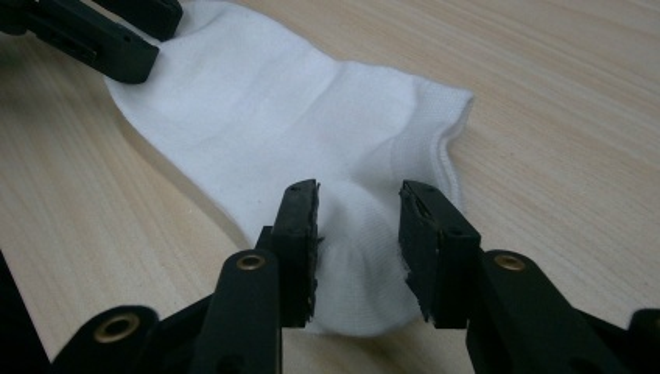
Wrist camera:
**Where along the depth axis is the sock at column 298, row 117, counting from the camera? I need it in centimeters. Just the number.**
13.0

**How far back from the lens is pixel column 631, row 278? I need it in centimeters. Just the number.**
10.2

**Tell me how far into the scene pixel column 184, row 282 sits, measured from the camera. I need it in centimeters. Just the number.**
11.5

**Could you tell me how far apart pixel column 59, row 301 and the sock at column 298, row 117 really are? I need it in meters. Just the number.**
0.106

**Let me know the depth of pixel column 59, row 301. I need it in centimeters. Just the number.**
11.7

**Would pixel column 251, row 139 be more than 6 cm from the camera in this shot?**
Yes

